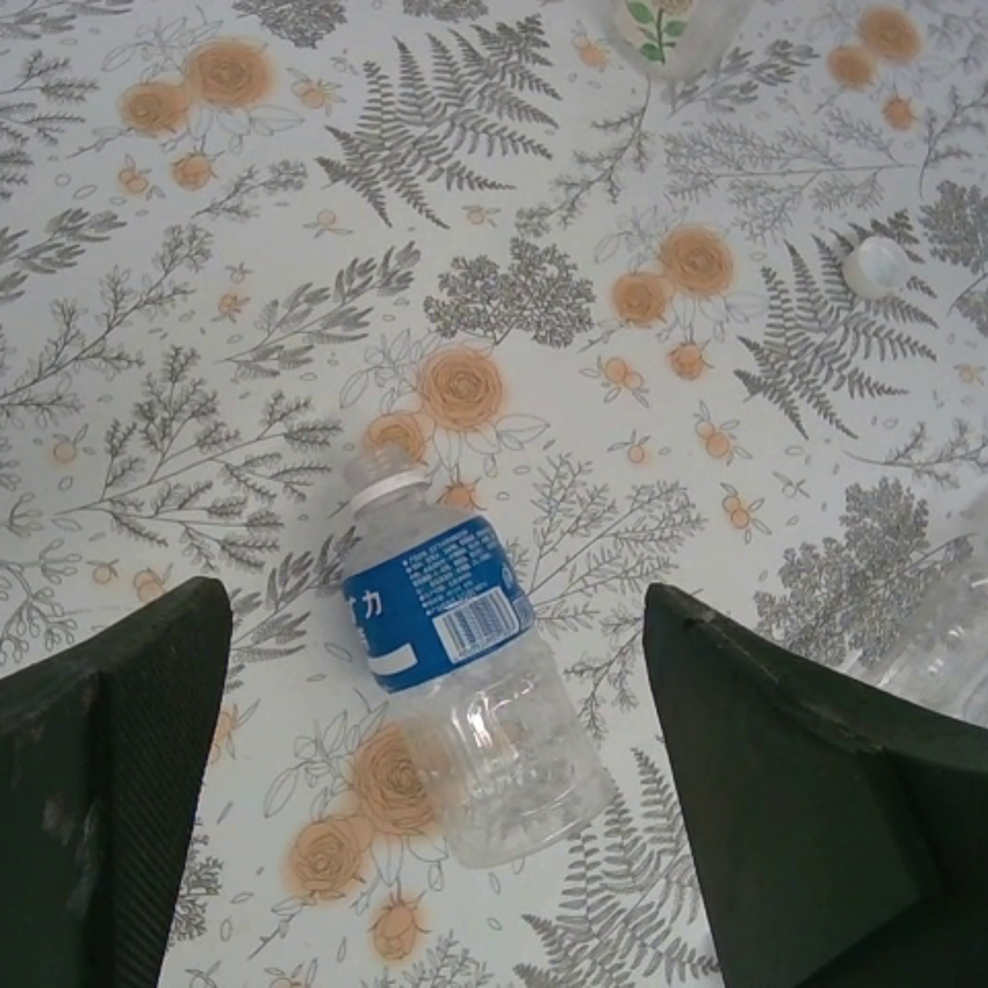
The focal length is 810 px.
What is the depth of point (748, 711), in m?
0.095
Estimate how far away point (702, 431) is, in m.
0.391
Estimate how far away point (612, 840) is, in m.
0.337
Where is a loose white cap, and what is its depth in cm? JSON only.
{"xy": [877, 266], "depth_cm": 41.7}
